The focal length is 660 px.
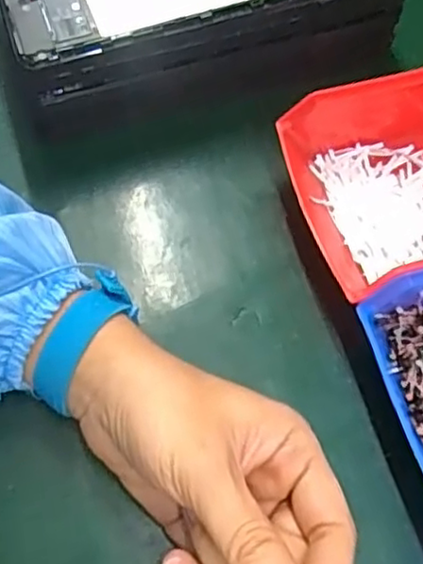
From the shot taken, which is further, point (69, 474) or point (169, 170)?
point (169, 170)

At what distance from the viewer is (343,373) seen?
0.368 metres

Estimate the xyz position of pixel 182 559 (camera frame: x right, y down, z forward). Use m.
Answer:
(-0.012, 0.107, 0.282)

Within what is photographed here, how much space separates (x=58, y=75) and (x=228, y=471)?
0.225 meters

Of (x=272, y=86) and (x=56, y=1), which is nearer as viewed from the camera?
(x=56, y=1)

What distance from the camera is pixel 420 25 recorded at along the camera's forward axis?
0.670 meters

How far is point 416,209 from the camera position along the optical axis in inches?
15.55

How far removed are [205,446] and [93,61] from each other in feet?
0.694

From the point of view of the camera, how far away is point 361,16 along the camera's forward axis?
390 millimetres

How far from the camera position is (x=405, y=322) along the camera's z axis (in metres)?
0.340

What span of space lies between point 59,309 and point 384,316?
0.161m

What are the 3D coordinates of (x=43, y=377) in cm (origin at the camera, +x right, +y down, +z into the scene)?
(-8.0, 4.4, 32.3)

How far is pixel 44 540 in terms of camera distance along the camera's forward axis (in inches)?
12.94

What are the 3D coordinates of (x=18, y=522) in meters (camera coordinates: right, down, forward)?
(-0.091, 0.110, 0.330)

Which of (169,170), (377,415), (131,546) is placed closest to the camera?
(131,546)

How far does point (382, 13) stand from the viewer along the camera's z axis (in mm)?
393

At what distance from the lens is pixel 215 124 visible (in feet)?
1.395

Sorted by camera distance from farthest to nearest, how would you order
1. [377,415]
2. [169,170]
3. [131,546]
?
[169,170] → [377,415] → [131,546]

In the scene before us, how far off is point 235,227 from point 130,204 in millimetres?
66

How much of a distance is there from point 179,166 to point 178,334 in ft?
0.357

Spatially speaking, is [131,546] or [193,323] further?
[193,323]

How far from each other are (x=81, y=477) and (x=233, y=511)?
0.105 meters

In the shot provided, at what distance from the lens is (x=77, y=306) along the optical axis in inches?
12.54
